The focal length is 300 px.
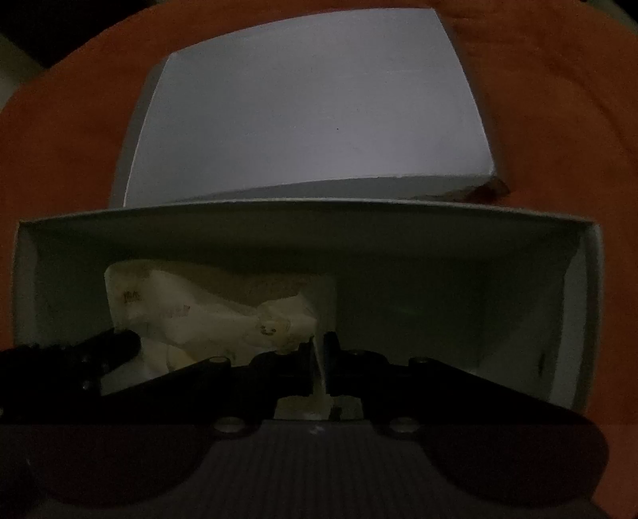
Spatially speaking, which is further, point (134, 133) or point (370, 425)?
point (134, 133)

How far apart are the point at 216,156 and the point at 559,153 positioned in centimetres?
32.8

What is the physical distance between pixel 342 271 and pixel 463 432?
6.76 inches

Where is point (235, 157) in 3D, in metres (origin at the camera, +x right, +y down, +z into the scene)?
(-0.076, -0.100, 0.234)

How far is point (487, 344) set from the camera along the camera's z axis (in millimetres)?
190

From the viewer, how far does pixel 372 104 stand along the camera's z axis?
22.0cm

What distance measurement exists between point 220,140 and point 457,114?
210 millimetres

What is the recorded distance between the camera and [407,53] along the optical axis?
0.727 feet

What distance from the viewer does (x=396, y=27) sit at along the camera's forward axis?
22.7 cm

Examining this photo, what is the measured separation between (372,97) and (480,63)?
147mm

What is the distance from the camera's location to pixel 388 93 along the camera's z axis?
21.9 cm

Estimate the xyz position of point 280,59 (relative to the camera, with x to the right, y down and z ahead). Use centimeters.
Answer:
(-4.4, -21.8, 24.4)

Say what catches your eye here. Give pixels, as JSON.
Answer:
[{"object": "box", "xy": [439, 247]}]

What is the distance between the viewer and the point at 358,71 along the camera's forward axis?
22.7cm

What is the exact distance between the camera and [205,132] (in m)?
0.243

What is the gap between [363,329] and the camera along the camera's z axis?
0.212m

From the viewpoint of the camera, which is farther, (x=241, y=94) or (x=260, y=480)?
(x=241, y=94)
